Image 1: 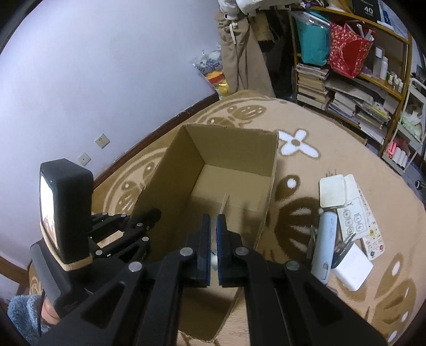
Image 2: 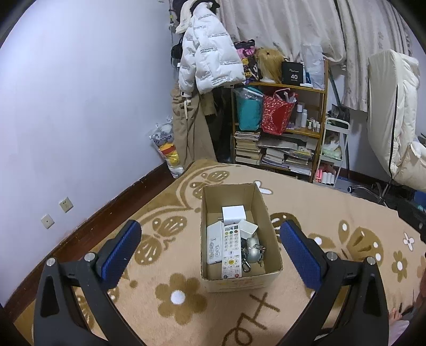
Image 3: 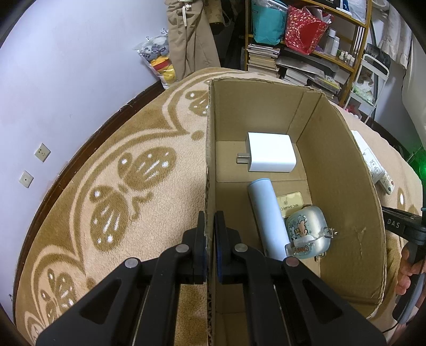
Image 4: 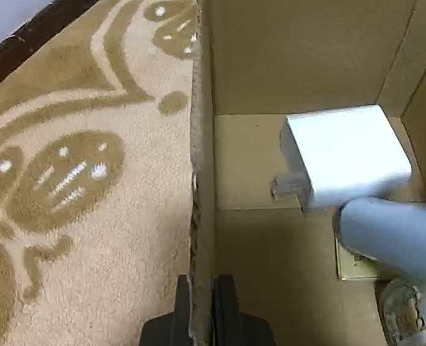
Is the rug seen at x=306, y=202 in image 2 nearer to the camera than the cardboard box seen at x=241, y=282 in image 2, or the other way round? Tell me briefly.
The cardboard box is nearer.

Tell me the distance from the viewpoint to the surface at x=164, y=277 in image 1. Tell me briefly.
Depth: 5.6 centimeters.

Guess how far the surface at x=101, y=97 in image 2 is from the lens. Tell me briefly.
Depth: 86.2 centimeters.

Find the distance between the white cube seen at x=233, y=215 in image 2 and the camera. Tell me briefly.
43.5 centimeters.

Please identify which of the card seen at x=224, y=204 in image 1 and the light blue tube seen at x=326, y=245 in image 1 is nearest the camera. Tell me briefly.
The light blue tube is nearer.

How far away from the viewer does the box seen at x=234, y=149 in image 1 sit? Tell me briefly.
It's 25.0 centimeters away.

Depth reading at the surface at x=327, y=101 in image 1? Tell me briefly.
The camera is 74.1 centimeters from the surface at x=327, y=101 in image 1.

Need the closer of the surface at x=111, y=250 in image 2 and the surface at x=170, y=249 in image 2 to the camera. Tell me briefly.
the surface at x=111, y=250 in image 2

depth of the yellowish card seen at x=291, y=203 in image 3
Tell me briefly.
Roughly 19.3 centimeters.

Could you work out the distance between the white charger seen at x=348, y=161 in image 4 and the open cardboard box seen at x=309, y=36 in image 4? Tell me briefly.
That's roughly 7.1 centimeters.

